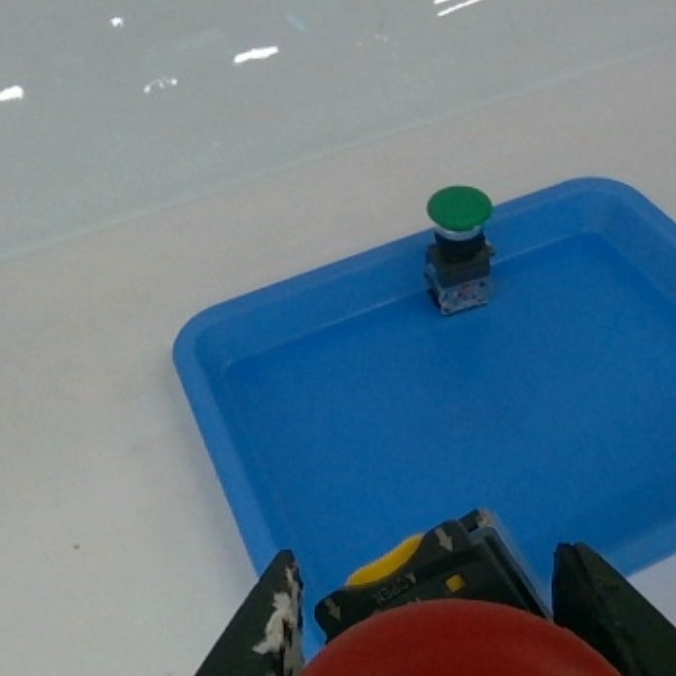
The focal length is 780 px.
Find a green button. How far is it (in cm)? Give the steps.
Pixel: (455, 206)
Edge pixels: (428, 207), (492, 207)
Size in pixels = 492 − 428 = 64 px
Physical size ≈ 3.8 cm
Depth = focal length × physical size / size in pixels = 780 × 3.8 / 64 = 46.3 cm
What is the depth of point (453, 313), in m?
0.510
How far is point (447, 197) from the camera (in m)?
0.465
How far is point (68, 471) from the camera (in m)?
0.459
